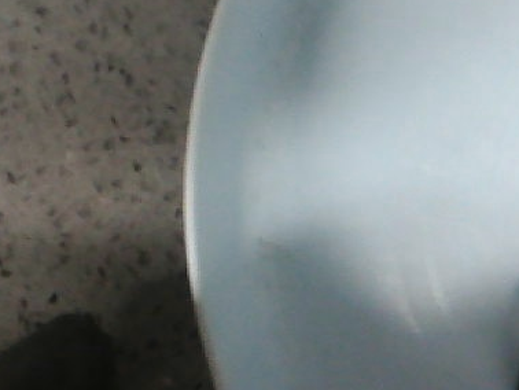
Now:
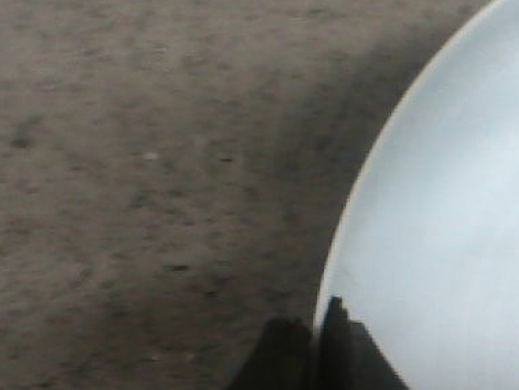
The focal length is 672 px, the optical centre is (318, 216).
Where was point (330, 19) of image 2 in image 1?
out of view
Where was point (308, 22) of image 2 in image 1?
out of view
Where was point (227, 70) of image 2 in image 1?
out of view
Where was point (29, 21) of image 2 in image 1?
out of view
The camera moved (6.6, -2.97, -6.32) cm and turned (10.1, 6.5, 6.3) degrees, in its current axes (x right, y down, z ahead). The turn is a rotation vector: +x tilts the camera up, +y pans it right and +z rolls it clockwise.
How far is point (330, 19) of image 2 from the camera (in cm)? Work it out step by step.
Match in image 1: out of view, so can't triangulate
Depth by eye: about 21.9 cm
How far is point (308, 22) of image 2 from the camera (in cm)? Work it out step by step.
Match in image 1: out of view, so can't triangulate
Depth by eye: about 21.7 cm
